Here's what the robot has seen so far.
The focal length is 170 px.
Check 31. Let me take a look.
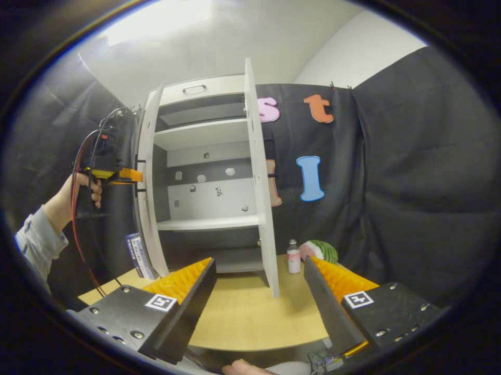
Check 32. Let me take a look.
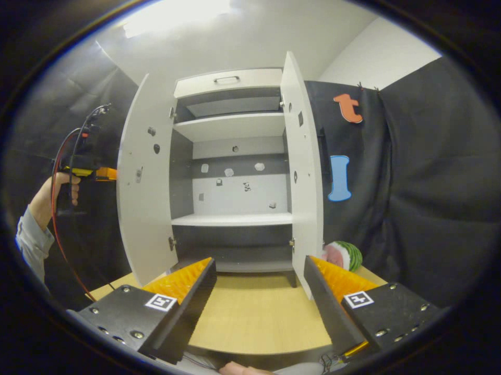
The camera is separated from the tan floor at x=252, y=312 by 40.4 cm.
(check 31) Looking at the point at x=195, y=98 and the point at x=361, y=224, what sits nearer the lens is the point at x=195, y=98.
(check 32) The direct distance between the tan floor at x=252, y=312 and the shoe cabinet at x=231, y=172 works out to 73.8 cm.
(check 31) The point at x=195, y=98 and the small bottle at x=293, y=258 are 94.4 cm apart.
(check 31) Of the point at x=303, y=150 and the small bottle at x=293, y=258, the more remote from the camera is the point at x=303, y=150.
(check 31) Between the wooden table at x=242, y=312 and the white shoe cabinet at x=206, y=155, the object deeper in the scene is the white shoe cabinet.
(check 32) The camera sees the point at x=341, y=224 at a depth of 89.5 cm.
